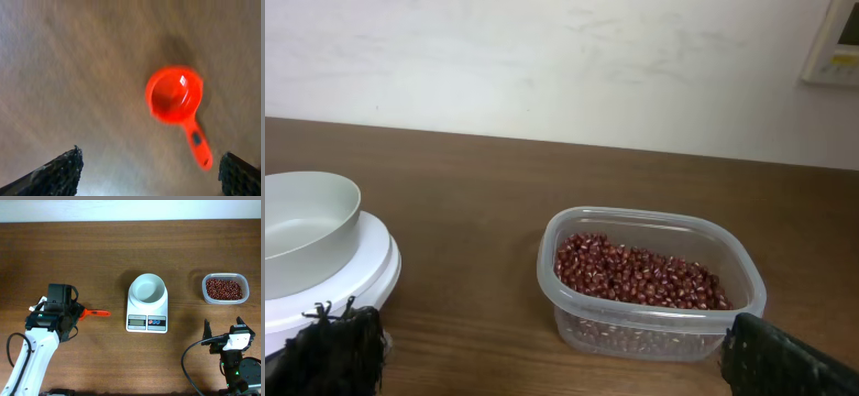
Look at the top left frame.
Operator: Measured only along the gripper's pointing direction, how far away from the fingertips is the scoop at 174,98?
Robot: 11.2 cm
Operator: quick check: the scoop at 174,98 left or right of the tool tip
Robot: right
